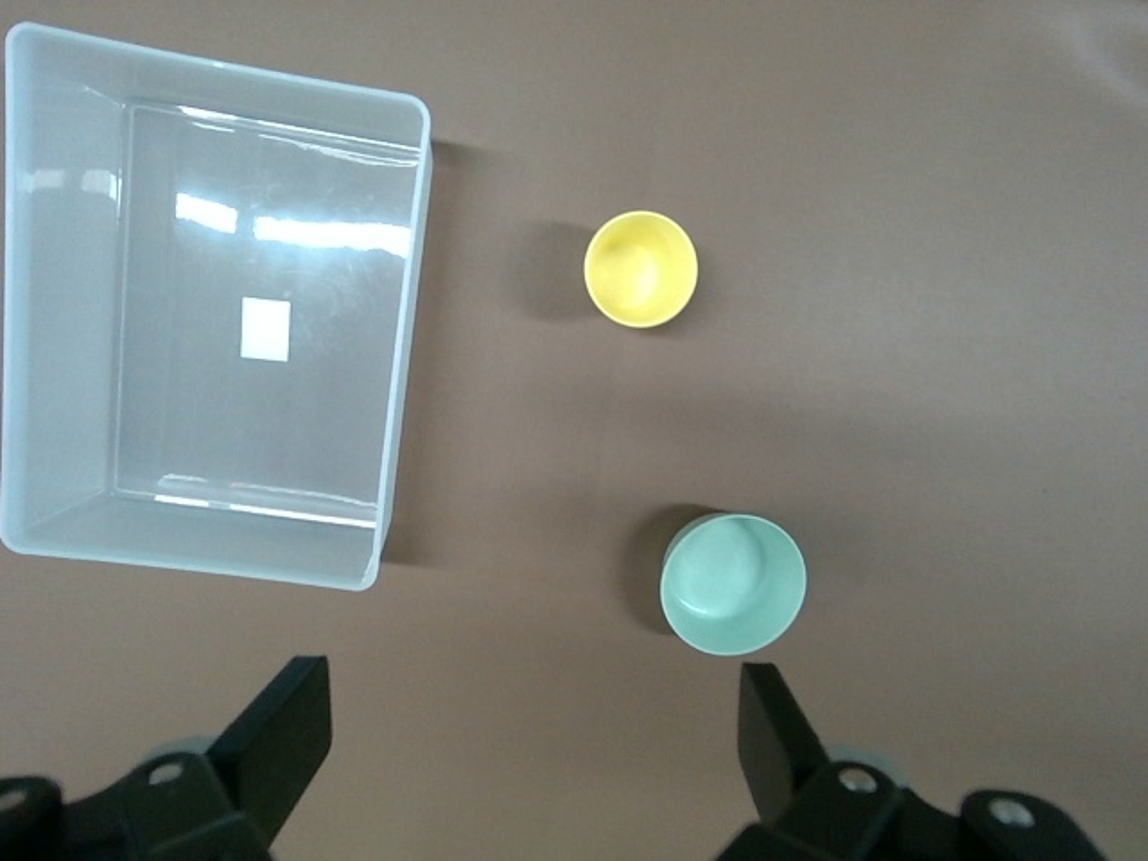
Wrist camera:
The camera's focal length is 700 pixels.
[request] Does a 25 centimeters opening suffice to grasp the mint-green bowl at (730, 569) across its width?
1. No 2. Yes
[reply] 2. Yes
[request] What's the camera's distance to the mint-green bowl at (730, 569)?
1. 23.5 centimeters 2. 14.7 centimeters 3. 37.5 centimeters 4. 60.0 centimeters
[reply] 4. 60.0 centimeters
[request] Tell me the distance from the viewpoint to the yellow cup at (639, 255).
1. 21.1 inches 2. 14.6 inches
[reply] 1. 21.1 inches
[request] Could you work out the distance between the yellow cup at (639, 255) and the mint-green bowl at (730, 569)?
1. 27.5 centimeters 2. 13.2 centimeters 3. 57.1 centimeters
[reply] 1. 27.5 centimeters
